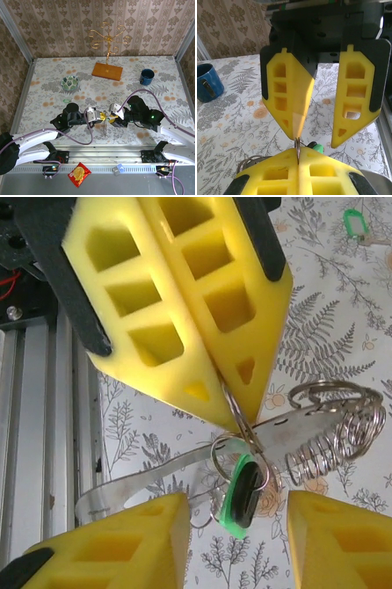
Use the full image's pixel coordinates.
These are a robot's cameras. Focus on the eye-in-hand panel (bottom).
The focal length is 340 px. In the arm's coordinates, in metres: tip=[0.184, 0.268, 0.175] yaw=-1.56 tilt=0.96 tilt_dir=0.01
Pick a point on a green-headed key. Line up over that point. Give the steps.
Green-headed key: pixel (245, 495)
Going straight down, the gripper lands at: (238, 508)
Offset right in the image ≈ 0.002 m
Offset up in the image ≈ 0.003 m
Image right, in the arm's axes = (cos(yaw), sin(yaw)) = (cos(-1.56), sin(-1.56)) = (0.011, -1.000)
Image up, in the arm's axes = (-sin(yaw), cos(yaw)) = (1.000, 0.011)
Move = offset right × image right + offset up × image up = 0.002 × (0.011, -1.000) + 0.003 × (1.000, 0.011) = (0.003, -0.002) m
Target = tip + move = (0.184, 0.268) + (0.003, -0.002) = (0.187, 0.266) m
Length of the move = √(0.003² + (-0.002)²) = 0.004 m
Lined up before moving (within 0.02 m)? 0.004 < 0.02, so yes
